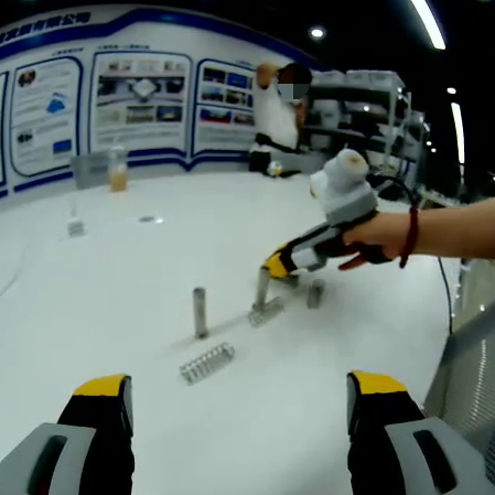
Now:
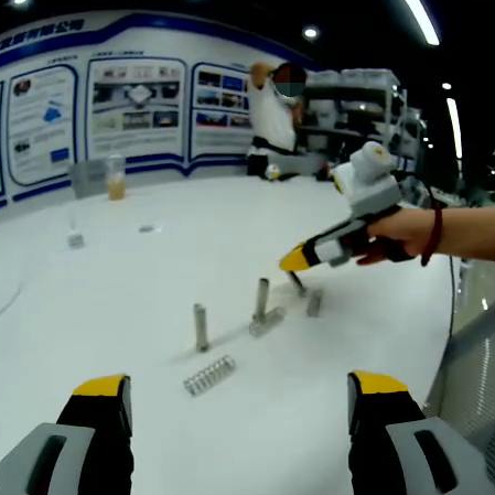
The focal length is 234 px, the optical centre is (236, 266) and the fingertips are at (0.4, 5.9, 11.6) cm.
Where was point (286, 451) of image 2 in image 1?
[284, 444]
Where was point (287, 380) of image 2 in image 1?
[286, 371]
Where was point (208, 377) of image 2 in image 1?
[205, 364]
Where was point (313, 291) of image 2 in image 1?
[313, 282]
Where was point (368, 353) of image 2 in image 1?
[368, 348]
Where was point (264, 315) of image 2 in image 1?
[263, 305]
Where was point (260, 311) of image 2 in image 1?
[260, 300]
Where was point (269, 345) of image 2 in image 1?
[268, 335]
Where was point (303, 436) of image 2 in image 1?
[302, 429]
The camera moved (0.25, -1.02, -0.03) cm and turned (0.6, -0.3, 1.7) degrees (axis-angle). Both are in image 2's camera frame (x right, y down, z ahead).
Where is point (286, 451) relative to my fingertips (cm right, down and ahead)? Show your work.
Match in image 1: (284, 444)
Lens distortion: too large to triangulate
Estimated depth ≈ 14.2 cm
Right of the camera ≈ 4.0 cm
Down from the camera ≈ 14.9 cm
Offset = (right, down, depth) - fingertips = (4.0, 14.9, 14.2) - (0.4, 5.9, 11.6) = (3.6, 9.0, 2.6) cm
Would the fingertips close on that exact spot? no
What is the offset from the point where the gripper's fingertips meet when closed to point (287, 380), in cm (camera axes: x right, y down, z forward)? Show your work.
Match in image 1: (286, 371)
Lens distortion: too large to triangulate
Estimated depth ≈ 20.6 cm
Right of the camera ≈ 5.0 cm
Down from the camera ≈ 11.2 cm
Offset = (right, down, depth) - fingertips = (5.0, 11.2, 20.6) - (0.4, 5.9, 11.6) = (4.6, 5.3, 9.0) cm
Would the fingertips close on that exact spot? no
